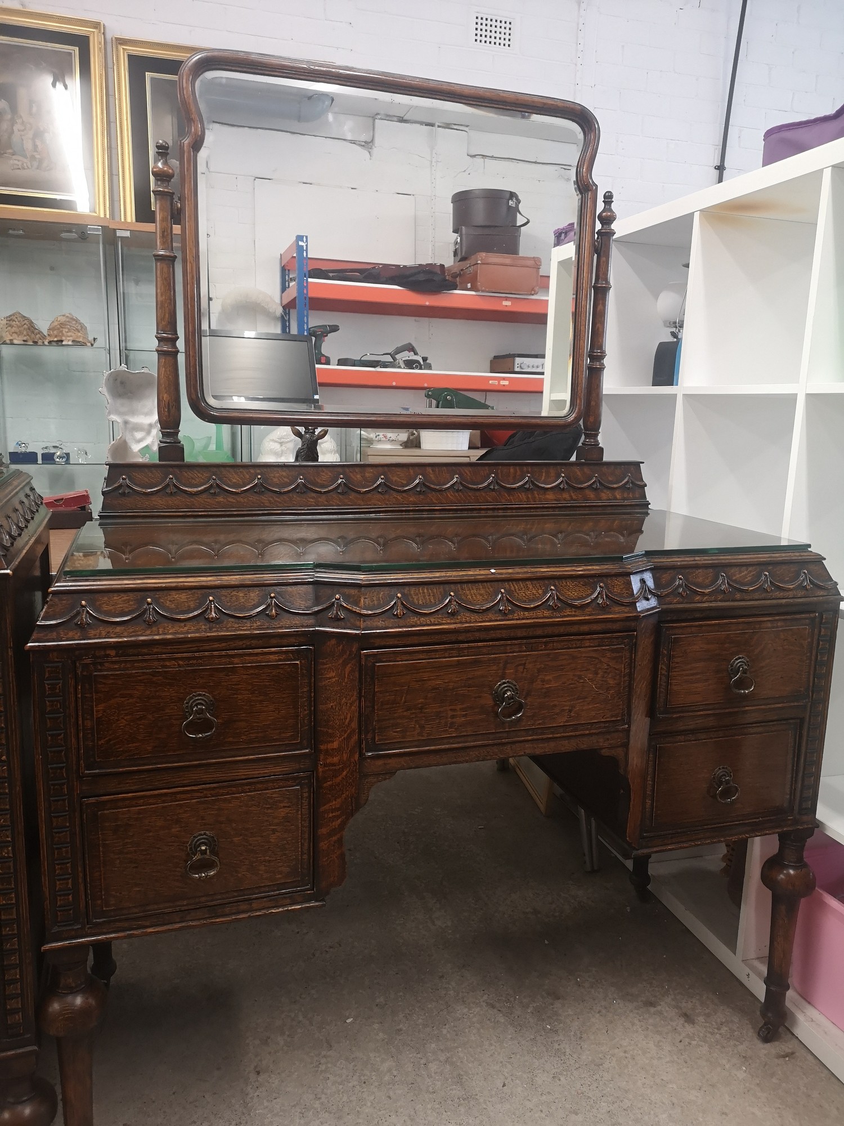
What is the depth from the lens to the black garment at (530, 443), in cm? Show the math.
Edge pixels: (483, 453), (579, 444)
Actual size across the view ≈ 20.7 cm
Size in pixels = sqrt((579 - 483)^2 + (453 - 444)^2) = 96 px
Focal length ≈ 780 px
Depth = focal length * actual size / size in pixels = 780 * 20.7 / 96 = 168.2 cm
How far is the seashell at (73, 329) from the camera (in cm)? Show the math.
Edge pixels: (45, 337), (94, 339)
Actual size across the view ≈ 16.6 cm
Size in pixels = sqrt((94 - 45)^2 + (339 - 337)^2) = 49 px
Depth = focal length * actual size / size in pixels = 780 * 16.6 / 49 = 264.2 cm
